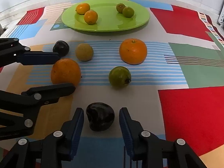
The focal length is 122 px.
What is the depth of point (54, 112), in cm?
14.0
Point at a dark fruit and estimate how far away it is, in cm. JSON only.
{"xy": [100, 116], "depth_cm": 11.1}
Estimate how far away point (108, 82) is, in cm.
16.3
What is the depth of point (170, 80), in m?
0.159
